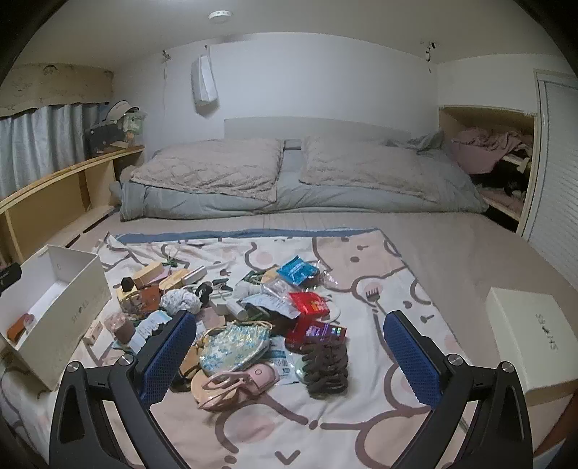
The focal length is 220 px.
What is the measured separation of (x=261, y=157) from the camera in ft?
3.107

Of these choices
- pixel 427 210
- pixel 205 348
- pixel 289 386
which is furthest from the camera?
pixel 427 210

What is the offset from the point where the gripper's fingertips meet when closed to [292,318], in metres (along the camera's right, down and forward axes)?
(0.001, 0.070, 0.199)

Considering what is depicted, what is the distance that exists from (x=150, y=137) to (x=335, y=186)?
1.155 metres

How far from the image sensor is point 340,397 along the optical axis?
0.800 ft

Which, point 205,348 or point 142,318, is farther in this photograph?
point 142,318

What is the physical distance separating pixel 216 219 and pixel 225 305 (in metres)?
0.542

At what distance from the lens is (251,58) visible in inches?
35.13

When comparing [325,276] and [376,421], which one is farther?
[325,276]

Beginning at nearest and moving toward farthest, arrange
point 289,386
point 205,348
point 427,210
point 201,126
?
1. point 289,386
2. point 205,348
3. point 427,210
4. point 201,126

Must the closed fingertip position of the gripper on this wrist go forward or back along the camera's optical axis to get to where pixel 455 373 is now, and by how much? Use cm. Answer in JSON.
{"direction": "back", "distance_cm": 7.6}

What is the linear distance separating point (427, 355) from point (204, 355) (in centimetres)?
29.3

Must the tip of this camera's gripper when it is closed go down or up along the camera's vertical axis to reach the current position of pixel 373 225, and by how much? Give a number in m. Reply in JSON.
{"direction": "up", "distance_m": 0.120}

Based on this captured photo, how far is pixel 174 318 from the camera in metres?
0.093

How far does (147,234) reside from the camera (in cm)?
65.3

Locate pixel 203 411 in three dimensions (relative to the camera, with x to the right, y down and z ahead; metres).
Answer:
(-0.113, 0.212, 0.216)

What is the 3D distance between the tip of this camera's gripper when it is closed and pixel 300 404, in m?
0.197

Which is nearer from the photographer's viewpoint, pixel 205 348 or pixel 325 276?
pixel 205 348

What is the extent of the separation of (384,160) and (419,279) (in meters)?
0.684

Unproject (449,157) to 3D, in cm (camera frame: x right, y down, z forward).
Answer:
(97.7, -56.6, 104.2)

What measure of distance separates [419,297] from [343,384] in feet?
0.838

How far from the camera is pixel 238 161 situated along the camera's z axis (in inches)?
36.32

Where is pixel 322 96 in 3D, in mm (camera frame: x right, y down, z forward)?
(173, -854, 1039)

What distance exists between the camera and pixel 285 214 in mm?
873

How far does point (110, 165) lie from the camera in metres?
0.801

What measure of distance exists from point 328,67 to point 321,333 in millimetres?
1320

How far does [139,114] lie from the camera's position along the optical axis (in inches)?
34.76
